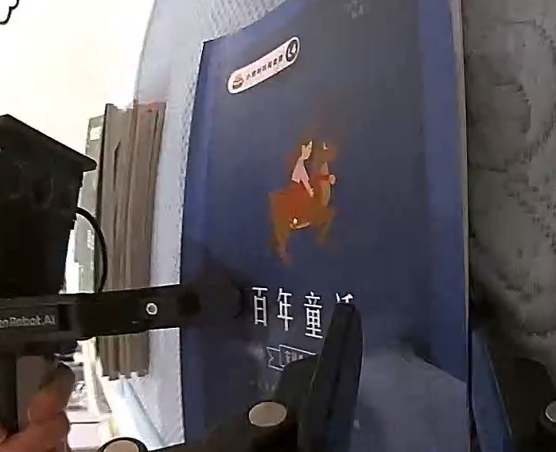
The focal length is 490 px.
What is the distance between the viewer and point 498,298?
105 millimetres

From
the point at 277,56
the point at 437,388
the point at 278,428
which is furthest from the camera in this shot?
the point at 277,56

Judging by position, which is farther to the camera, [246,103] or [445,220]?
[246,103]

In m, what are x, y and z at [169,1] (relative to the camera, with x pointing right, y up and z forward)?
(-0.109, 0.198, 0.411)

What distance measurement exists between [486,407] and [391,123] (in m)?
0.078

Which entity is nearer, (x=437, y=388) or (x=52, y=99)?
(x=437, y=388)

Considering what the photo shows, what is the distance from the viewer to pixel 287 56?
186mm

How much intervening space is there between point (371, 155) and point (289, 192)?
46 millimetres

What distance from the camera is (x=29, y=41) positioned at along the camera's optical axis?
1411mm

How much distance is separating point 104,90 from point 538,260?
165.3cm

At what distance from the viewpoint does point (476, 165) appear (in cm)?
11.3

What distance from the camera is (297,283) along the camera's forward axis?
0.161 m

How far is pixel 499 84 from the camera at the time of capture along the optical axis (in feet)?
0.349

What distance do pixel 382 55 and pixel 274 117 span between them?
67mm

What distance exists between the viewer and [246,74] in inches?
8.60

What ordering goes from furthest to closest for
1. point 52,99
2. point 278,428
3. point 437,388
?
point 52,99
point 437,388
point 278,428

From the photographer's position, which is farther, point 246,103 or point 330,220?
point 246,103

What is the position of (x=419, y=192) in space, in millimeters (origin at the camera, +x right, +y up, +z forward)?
(34, 8, 115)

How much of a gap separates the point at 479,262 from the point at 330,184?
53 mm

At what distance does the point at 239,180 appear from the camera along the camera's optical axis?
0.212 metres

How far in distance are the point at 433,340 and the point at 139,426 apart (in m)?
0.395

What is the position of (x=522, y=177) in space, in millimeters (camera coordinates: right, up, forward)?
(54, 11, 100)

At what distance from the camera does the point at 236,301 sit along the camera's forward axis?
20.3cm
